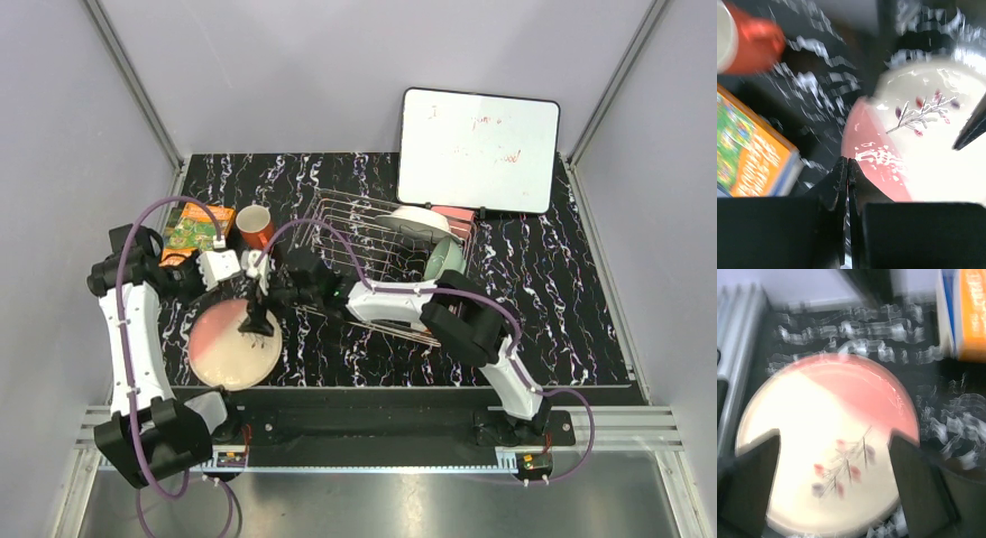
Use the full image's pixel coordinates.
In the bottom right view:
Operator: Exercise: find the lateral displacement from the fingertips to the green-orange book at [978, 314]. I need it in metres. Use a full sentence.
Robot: The arm's lateral step to align the jaws with the green-orange book at [978, 314] is 0.165 metres to the right.
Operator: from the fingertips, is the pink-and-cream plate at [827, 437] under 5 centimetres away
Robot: no
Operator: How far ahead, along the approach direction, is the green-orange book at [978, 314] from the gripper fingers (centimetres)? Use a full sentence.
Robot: The approach-axis offset between the TCP and the green-orange book at [978, 314] is 15.6 centimetres.
